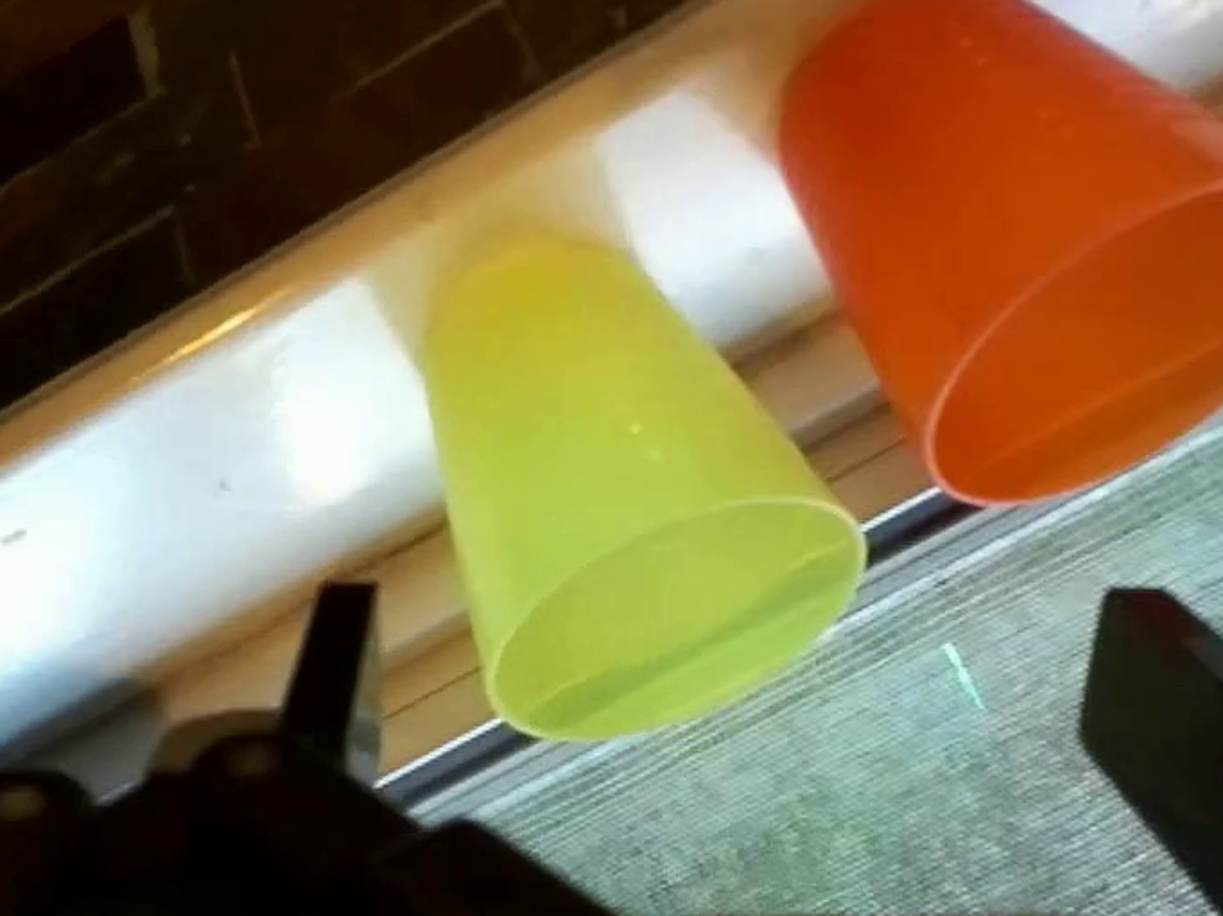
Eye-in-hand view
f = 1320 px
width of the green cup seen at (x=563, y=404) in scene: 66 mm
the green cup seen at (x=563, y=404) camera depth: 251 mm
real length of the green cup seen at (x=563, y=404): 102 mm
